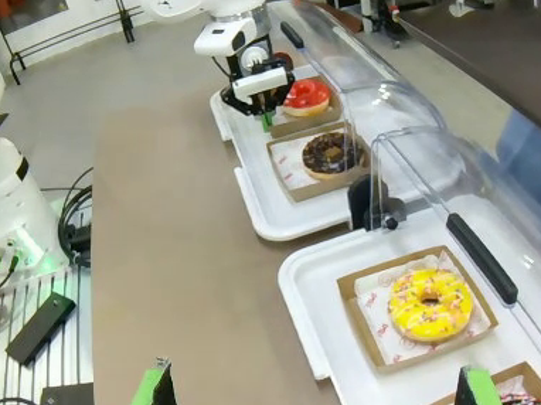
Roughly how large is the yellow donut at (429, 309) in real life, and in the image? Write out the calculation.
Physical size ≈ 9.3 cm
Opposite edges: (388, 305), (472, 305)
Size in the image = 472 − 388 = 84 px
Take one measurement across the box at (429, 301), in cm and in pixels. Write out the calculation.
Physical size ≈ 14.8 cm
Opposite edges: (354, 329), (476, 285)
Size in the image = √((476 − 354)² + (329 − 285)²) = 130 px
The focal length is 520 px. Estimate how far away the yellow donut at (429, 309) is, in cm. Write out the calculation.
Depth = focal length × physical size ÷ size in the image = 520 × 9.3 ÷ 84 = 57.6 cm
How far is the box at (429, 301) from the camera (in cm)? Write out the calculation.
Depth = focal length × physical size ÷ size in the image = 520 × 14.8 ÷ 130 = 59.2 cm
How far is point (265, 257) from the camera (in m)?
0.68
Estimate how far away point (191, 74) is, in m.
3.05
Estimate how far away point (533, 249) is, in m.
0.39
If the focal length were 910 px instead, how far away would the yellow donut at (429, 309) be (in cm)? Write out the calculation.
Depth = focal length × physical size ÷ size in the image = 910 × 9.3 ÷ 84 = 100.8 cm
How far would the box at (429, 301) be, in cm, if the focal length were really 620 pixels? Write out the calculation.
Depth = focal length × physical size ÷ size in the image = 620 × 14.8 ÷ 130 = 70.6 cm
